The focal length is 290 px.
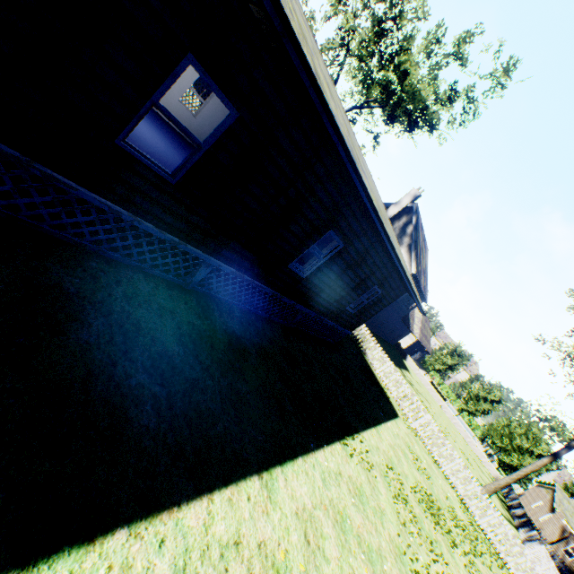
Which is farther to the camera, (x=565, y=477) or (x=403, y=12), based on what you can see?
(x=565, y=477)

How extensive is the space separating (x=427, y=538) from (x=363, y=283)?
27.0 ft

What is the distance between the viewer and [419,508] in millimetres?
9719

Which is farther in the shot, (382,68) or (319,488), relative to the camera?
(382,68)

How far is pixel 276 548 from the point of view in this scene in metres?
4.28

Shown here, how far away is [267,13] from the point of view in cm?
284

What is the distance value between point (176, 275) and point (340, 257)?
4.91 meters

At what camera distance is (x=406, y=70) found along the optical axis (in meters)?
23.3

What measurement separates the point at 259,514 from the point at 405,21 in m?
27.7

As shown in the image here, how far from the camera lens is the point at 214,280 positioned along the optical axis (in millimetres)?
7375

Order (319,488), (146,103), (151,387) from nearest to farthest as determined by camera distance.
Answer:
(146,103) < (151,387) < (319,488)

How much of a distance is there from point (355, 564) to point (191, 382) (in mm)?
4652

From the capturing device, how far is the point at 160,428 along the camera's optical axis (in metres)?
4.05

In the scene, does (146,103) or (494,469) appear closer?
(146,103)

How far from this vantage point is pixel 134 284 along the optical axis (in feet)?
18.4

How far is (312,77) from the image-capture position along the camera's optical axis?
3.37 metres

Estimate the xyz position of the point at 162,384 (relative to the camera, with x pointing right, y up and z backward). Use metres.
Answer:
(-1.98, -1.55, -4.58)

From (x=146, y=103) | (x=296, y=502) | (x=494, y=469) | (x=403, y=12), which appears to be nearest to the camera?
(x=146, y=103)

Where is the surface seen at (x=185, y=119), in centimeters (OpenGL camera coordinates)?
(-472, 776, -1332)

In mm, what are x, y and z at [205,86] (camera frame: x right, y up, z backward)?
(-4839, 11950, -17109)

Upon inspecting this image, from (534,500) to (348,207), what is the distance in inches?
2295

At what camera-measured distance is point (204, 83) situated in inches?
668

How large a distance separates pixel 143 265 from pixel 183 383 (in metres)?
2.68
